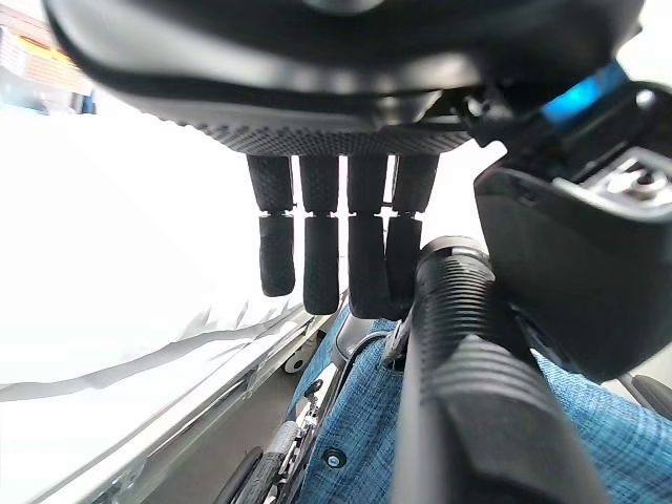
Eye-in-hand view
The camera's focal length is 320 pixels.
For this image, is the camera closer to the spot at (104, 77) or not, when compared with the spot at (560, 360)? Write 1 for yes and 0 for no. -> 1
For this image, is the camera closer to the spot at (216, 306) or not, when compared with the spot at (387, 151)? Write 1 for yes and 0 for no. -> 0
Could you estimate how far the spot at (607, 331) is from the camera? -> The depth is 3 inches.
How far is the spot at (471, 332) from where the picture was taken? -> I'd estimate 3 inches.
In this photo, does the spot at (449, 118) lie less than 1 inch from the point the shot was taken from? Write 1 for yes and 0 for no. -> 0
